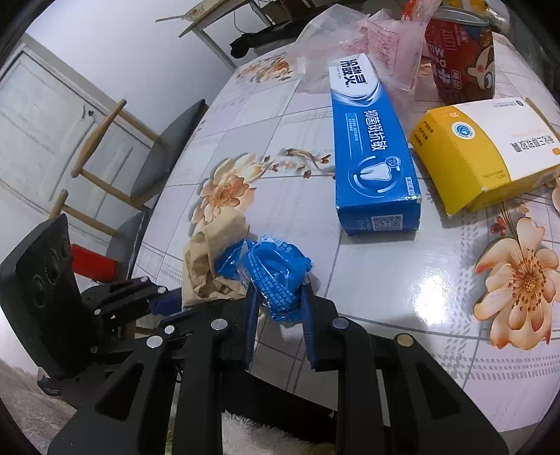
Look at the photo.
Using depth, how far is the chair at (165, 153) from the crumpled blue plastic wrapper at (277, 273)?
Answer: 718 millimetres
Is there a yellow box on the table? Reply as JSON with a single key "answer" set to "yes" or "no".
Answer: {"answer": "yes"}
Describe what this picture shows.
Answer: A black robotic gripper is over a table with a tiled, floral-patterned surface, holding a crumpled wrapper near some boxes, a can and a plastic bag, with chairs in the background.
Is it the crumpled blue plastic wrapper at (277, 273) or the chair at (165, 153) that's closer to the camera?
Answer: the crumpled blue plastic wrapper
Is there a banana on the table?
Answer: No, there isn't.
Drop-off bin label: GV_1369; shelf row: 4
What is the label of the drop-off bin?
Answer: GV_1369
